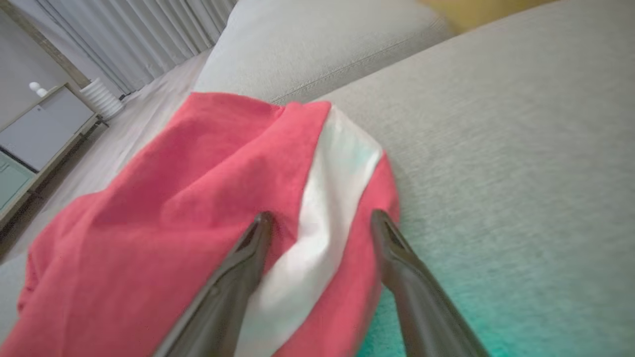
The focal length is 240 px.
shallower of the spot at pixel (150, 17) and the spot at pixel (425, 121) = spot at pixel (425, 121)
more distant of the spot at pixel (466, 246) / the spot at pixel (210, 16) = spot at pixel (210, 16)
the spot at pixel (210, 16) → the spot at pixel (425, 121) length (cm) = 349
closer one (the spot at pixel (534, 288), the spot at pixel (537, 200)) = spot at pixel (534, 288)
